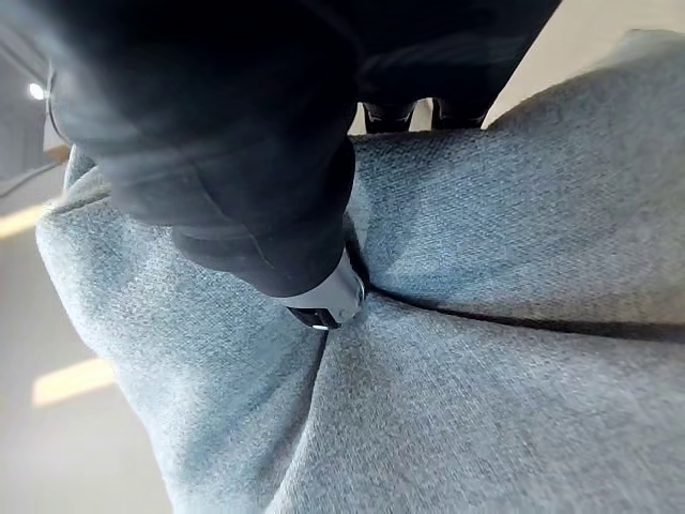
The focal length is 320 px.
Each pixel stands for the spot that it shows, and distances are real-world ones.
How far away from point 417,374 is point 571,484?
4.1 centimetres

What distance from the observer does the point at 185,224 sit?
0.192 ft

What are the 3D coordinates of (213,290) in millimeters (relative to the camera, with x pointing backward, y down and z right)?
(-92, 6, -34)

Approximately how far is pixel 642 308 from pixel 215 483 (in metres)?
0.14

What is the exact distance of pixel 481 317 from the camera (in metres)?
0.09

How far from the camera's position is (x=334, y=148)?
0.188 ft

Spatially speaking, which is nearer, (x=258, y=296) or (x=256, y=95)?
(x=256, y=95)

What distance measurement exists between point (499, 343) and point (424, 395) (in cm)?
2.4

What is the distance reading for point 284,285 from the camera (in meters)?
0.08

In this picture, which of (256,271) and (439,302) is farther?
(439,302)

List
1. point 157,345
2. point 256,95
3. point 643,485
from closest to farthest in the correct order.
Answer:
point 256,95
point 643,485
point 157,345

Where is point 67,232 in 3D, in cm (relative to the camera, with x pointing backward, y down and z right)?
(-8.4, -1.0, -7.0)

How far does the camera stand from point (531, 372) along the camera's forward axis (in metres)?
0.08

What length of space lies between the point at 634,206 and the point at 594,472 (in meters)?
0.07

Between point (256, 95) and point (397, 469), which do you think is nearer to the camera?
point (256, 95)

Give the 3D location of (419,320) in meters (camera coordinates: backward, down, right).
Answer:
(-0.095, 0.015, 0.025)

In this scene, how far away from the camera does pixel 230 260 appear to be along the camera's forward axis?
6.7 centimetres

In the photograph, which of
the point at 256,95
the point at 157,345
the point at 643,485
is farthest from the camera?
the point at 157,345

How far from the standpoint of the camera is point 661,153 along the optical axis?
0.08 m

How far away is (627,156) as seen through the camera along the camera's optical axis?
8.1 centimetres

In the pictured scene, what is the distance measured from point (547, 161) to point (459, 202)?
0.085 ft

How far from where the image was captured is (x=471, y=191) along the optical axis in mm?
84

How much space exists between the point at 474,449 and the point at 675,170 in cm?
8.4
